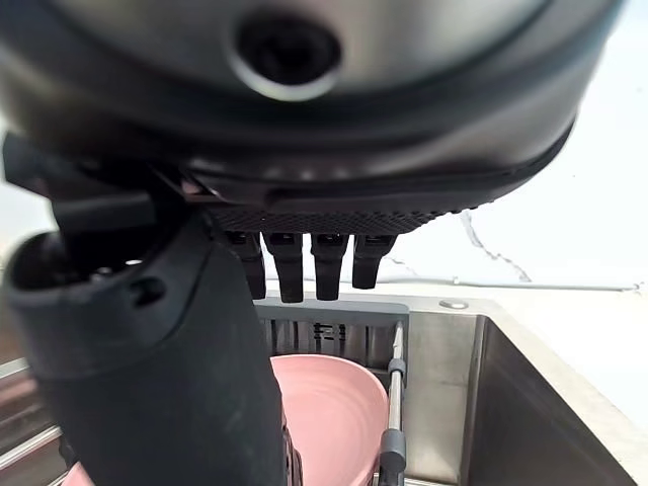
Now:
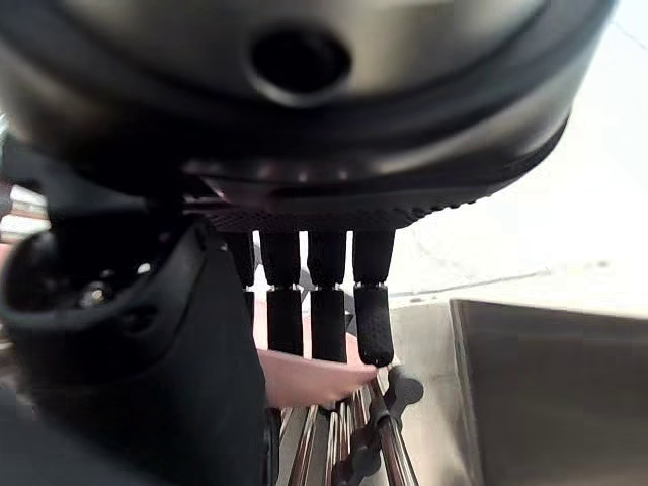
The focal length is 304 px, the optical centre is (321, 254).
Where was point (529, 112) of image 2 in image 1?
on the gripper
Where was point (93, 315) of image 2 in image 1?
on the gripper
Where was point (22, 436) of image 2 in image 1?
on the gripper
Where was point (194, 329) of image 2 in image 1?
on the gripper
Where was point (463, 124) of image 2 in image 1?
on the gripper
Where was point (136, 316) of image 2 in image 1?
on the gripper
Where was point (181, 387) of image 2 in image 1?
on the gripper
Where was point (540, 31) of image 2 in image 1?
on the gripper
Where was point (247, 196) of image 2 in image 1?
on the gripper
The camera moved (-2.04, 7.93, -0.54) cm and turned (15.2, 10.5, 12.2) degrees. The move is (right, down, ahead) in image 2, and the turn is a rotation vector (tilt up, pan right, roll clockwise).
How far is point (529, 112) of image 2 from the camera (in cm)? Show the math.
Match in image 1: it moves with the camera, so can't triangulate
Estimated depth ≈ 5.0 cm
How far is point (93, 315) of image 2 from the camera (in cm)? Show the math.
Match in image 1: it moves with the camera, so can't triangulate
Estimated depth ≈ 4.4 cm
